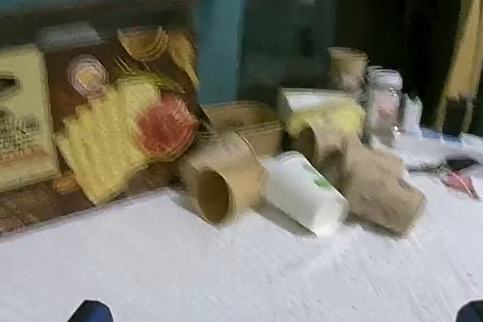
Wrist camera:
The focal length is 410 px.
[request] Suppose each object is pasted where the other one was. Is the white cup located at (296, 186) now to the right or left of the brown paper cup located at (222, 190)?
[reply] left
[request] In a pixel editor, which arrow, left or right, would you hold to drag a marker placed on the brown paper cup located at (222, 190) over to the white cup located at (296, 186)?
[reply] right
